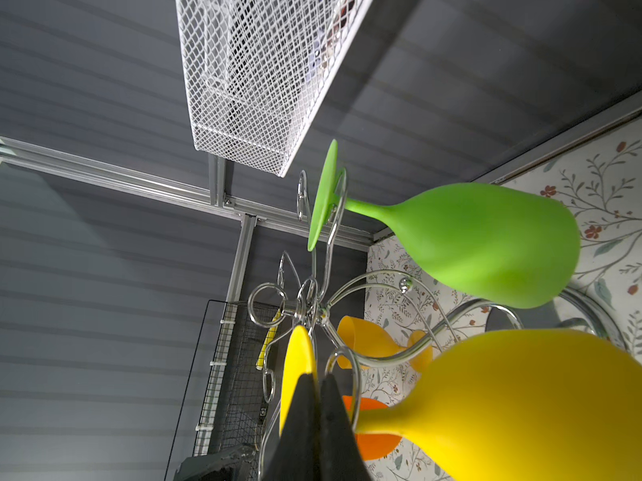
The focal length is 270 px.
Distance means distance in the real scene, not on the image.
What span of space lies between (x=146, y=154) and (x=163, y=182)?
10.8 centimetres

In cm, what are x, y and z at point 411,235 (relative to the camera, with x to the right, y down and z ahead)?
(6.2, -0.3, 18.6)

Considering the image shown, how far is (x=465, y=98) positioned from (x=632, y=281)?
0.862ft

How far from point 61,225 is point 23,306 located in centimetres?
17.0

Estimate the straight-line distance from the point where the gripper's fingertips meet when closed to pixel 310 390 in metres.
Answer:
0.02

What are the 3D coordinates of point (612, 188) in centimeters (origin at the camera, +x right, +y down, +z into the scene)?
(33.2, -5.6, 31.0)

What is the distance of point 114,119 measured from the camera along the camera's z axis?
1.590 ft

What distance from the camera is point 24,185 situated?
60.1cm

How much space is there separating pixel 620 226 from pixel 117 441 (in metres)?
0.89

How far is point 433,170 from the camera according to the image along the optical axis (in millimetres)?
515

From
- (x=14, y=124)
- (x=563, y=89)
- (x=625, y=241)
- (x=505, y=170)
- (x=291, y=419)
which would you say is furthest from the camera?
(x=14, y=124)

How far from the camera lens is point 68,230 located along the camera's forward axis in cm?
61.1

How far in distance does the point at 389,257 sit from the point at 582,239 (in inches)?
16.34

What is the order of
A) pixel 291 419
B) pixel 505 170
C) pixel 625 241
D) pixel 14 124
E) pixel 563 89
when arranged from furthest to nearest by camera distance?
pixel 14 124 → pixel 505 170 → pixel 563 89 → pixel 625 241 → pixel 291 419

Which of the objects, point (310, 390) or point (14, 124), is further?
point (14, 124)

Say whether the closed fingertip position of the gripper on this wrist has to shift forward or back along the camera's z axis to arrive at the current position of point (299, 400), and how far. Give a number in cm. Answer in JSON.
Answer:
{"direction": "back", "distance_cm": 2.0}

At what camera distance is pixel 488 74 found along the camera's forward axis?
1.059 feet

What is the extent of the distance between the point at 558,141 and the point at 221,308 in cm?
72.6

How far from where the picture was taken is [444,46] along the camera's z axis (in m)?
0.30

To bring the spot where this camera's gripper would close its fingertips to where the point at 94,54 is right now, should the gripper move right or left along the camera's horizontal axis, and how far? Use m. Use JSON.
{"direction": "left", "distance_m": 0.306}

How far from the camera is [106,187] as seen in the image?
0.66m

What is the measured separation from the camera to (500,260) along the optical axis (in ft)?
0.56

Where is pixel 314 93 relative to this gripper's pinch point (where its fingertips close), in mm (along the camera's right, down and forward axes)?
(-3, -157, 115)

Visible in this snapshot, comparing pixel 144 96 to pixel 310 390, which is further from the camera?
pixel 144 96

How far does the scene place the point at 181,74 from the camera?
1.231 feet

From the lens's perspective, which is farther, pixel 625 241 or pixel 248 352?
pixel 248 352

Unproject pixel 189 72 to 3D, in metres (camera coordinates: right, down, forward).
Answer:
(-0.103, -0.124, 0.208)
